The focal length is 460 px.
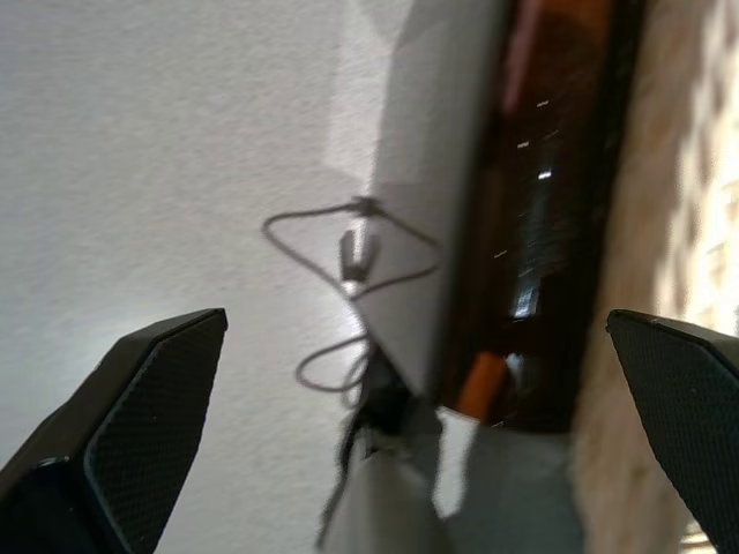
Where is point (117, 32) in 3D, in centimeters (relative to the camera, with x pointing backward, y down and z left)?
(-52.2, -29.0, 29.1)

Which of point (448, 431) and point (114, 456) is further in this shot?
point (448, 431)

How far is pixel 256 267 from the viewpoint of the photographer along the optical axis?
1.722 feet

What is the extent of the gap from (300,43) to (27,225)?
1.290 ft

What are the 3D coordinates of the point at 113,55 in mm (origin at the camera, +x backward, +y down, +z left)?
(-523, -264, 295)

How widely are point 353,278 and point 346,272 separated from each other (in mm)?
10

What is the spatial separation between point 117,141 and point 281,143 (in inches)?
7.75

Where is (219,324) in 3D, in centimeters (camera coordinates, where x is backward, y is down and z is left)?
(-10.9, 1.1, 3.5)

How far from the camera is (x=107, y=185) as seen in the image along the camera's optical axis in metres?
0.532

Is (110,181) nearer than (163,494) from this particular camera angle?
No

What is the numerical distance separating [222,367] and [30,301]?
0.251m

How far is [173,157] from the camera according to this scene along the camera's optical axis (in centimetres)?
52.5

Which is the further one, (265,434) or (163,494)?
(265,434)

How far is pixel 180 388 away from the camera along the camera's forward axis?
0.090m

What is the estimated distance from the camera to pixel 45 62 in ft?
1.737

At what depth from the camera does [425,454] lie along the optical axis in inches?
19.87

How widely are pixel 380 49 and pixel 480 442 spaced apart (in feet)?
1.487

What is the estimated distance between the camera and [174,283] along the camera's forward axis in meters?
0.532

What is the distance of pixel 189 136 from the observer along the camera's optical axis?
1.714 ft

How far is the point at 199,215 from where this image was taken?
0.526 meters

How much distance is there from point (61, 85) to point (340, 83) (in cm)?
33.2
